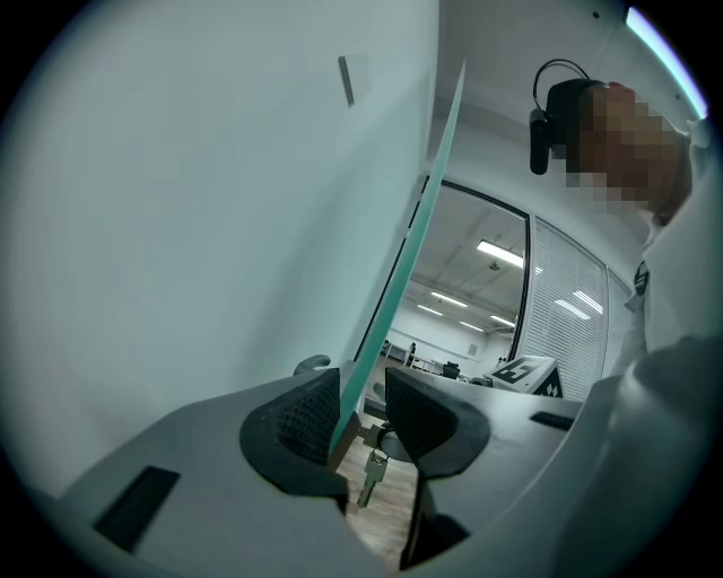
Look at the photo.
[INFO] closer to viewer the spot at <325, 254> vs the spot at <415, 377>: The spot at <415, 377>.
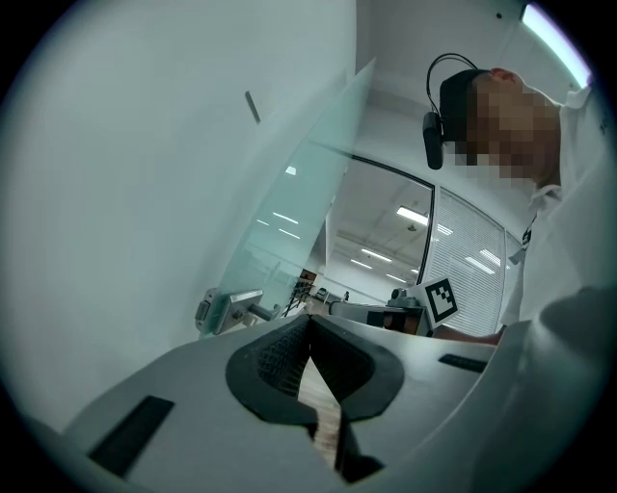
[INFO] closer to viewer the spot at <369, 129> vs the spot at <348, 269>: The spot at <369, 129>.
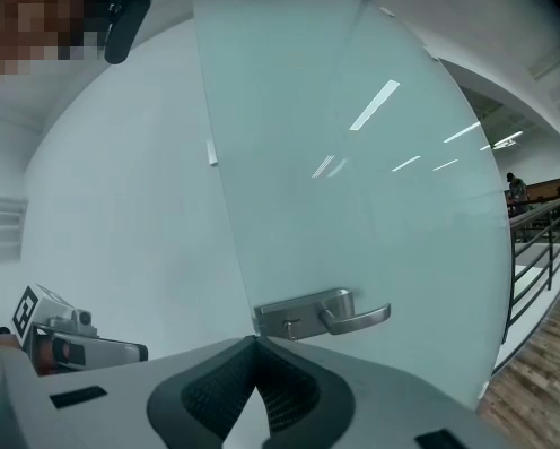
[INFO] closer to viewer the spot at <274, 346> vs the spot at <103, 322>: The spot at <274, 346>.
